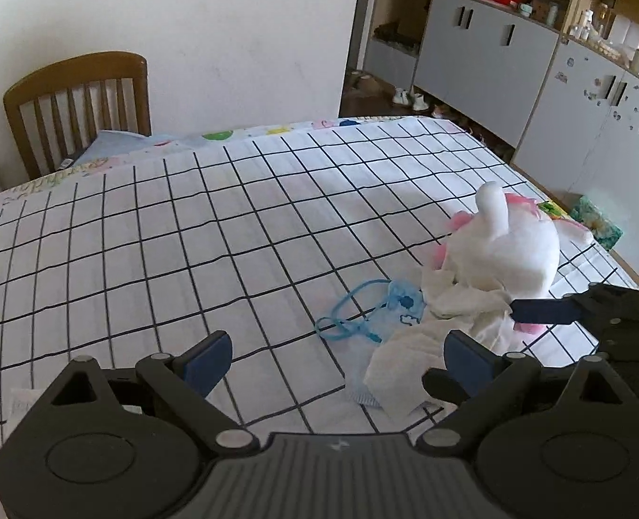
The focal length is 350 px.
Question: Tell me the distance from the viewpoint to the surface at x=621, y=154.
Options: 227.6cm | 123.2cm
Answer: 123.2cm

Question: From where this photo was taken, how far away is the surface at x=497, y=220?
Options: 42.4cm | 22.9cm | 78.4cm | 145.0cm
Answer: 22.9cm

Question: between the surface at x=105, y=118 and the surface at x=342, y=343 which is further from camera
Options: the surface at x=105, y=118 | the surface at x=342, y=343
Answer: the surface at x=105, y=118

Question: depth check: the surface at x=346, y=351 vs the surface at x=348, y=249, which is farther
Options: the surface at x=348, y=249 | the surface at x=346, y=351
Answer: the surface at x=348, y=249

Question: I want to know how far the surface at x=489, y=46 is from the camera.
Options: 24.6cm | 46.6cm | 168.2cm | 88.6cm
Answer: 168.2cm

